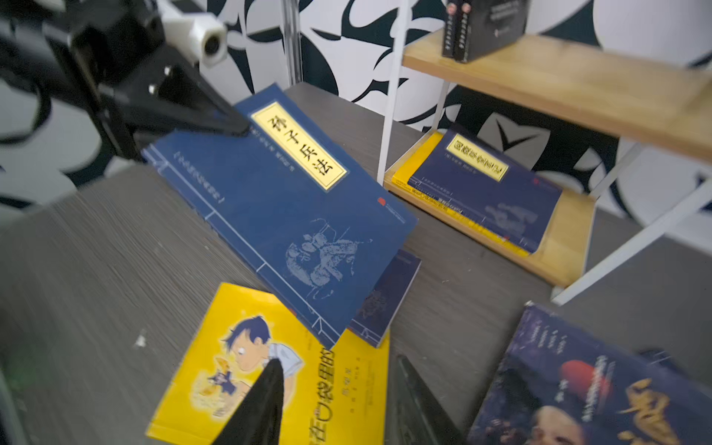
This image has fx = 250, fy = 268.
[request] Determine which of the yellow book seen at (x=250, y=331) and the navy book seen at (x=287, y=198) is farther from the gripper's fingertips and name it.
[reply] The yellow book.
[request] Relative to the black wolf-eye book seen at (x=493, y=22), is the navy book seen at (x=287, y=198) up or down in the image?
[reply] Down.
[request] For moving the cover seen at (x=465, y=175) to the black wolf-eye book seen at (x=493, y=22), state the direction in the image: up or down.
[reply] Up.
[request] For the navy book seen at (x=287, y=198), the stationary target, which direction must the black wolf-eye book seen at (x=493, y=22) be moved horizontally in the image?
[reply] Left.
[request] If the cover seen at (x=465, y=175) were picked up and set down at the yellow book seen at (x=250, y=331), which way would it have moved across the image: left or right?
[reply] Left.
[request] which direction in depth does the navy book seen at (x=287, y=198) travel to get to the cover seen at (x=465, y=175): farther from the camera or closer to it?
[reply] Farther.
